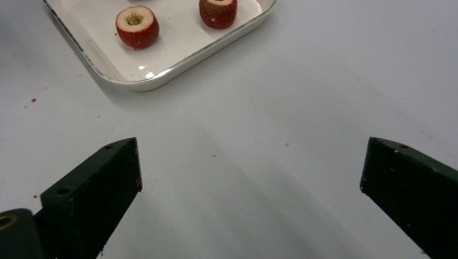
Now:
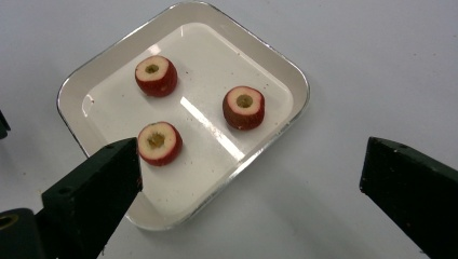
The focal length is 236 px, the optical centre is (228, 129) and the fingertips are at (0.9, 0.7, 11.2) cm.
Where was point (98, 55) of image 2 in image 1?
out of view
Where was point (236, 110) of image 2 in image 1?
[210, 1]
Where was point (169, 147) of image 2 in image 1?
[146, 24]
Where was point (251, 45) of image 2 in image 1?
out of view
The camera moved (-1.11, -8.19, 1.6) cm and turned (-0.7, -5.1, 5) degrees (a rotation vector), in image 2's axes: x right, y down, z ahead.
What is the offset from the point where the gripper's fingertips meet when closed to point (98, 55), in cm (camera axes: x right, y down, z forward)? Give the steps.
Same point in image 1: out of view, so can't triangulate
Depth ≈ 19.2 cm
Right of the camera = (x - centre x) * depth / focal length = (98 - 228) * 19.2 / 236 = -10.6 cm
Down from the camera = (y - centre y) * depth / focal length = (55 - 129) * 19.2 / 236 = -6.0 cm
From the fingertips = (right, down, depth) - fingertips = (-10.6, -6.0, 19.2) - (0.9, 0.7, 11.2) = (-11.5, -6.7, 8.0) cm
Between the fingers? no
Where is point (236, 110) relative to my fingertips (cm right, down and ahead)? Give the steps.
Same point in image 1: (210, 1)
Lens distortion: small
Without the rotation = (210, 1) rotated by (0.7, 5.1, -5) degrees = (220, -1)
Shift in y = -1 - 110 = -111 px
Pixels from centre = -1 - 129 = -130 px
Depth = (focal length * move down - pixels from centre * move ahead) / shift = (236 * (-8.19) - (-130) * 1.6) / (-111) = (-1932.84 - (-208)) / (-111) = -1724.84 / (-111) = 15.5 cm
Right of the camera = (x - centre x) * depth / focal length = (236 - 228) * 15.5 / 236 = 0.5 cm
Down from the camera = (y - centre y) * depth / focal length = (110 - 129) * 15.5 / 236 = -1.2 cm
From the fingertips = (right, down, depth) - fingertips = (0.5, -1.2, 15.5) - (0.9, 0.7, 11.2) = (-0.4, -1.9, 4.3) cm
Between the fingers? no
